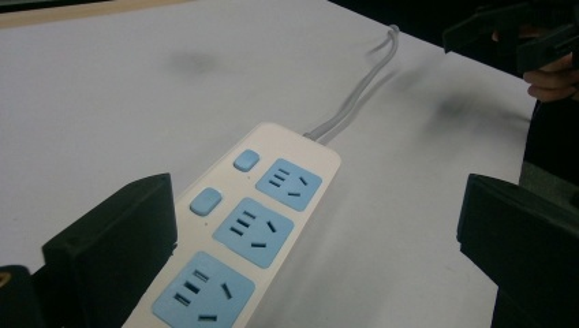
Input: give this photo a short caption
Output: power strip between gripper jaws
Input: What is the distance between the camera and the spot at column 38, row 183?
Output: The estimated depth of the spot at column 38, row 183 from the camera is 7.7 inches.
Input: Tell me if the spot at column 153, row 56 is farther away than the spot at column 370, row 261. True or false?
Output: True.
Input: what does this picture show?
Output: a white power strip with light blue sockets and switches lies on a pale table, with dark gripper fingers on either side and part of a hand at the upper right.
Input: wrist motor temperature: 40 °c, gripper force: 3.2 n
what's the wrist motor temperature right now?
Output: the wrist motor is at 40 °c.
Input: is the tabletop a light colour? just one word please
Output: yes
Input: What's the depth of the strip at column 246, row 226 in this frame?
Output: The depth of the strip at column 246, row 226 is 6.5 inches.
